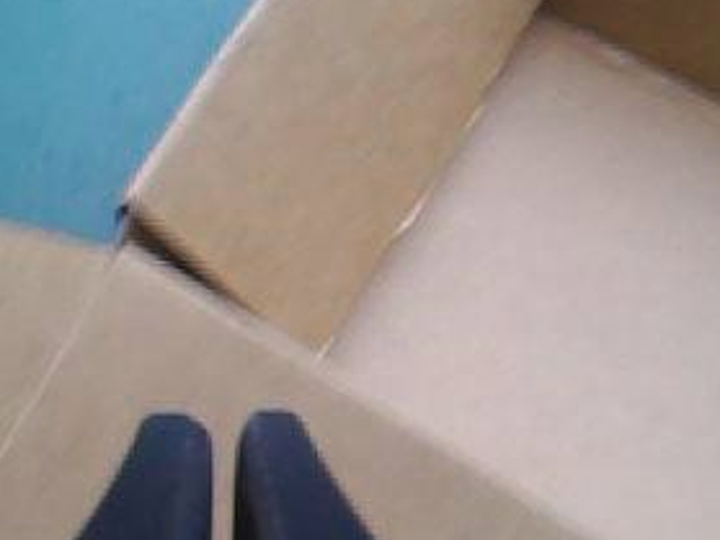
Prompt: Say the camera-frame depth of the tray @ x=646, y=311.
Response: 46.9 centimetres

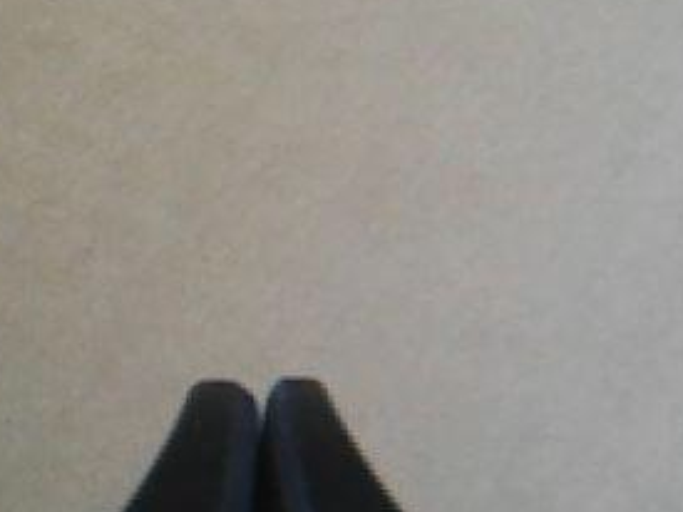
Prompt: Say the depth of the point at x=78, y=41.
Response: 27.3 centimetres

